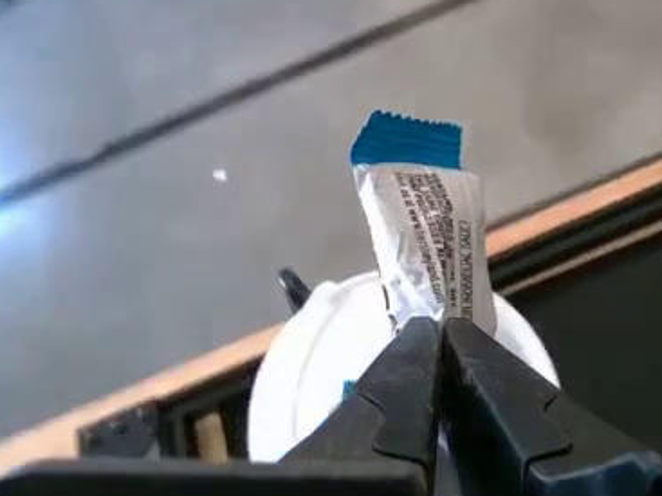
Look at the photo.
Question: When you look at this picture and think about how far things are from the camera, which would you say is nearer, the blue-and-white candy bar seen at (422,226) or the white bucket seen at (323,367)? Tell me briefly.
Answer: Closer: the blue-and-white candy bar

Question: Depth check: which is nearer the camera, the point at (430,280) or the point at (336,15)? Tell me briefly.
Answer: I'd say the point at (430,280).

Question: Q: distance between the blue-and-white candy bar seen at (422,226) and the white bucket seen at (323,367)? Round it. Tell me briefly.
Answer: About 0.2 m.

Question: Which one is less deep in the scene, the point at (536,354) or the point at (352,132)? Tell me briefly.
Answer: The point at (536,354).

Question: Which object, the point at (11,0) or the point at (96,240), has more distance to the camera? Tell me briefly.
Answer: The point at (11,0) sits farther back.

